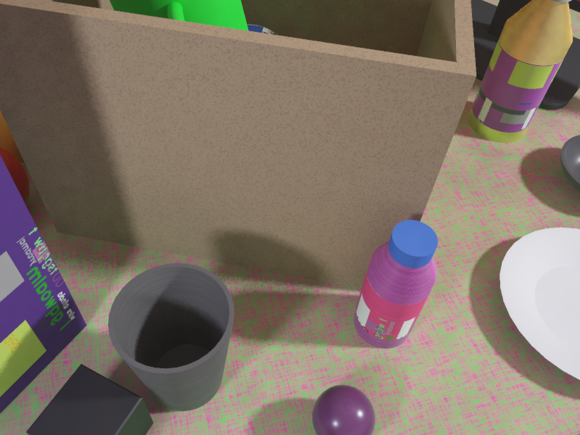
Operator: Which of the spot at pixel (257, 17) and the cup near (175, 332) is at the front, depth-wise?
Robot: the cup near (175, 332)
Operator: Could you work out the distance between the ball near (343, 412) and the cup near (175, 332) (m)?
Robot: 0.136 m
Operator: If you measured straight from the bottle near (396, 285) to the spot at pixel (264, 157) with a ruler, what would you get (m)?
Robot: 0.123 m
